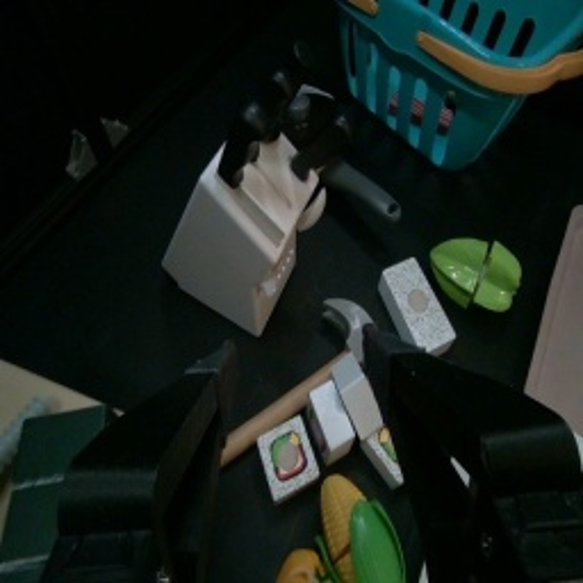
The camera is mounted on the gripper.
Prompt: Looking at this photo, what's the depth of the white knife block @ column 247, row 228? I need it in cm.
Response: 24.2 cm

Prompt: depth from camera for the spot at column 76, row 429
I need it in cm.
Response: 15.8 cm

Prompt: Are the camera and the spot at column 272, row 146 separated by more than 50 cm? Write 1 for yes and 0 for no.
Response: 0

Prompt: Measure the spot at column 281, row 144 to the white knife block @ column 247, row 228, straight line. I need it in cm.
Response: 5.3 cm

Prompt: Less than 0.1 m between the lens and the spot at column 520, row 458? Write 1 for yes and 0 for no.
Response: 1

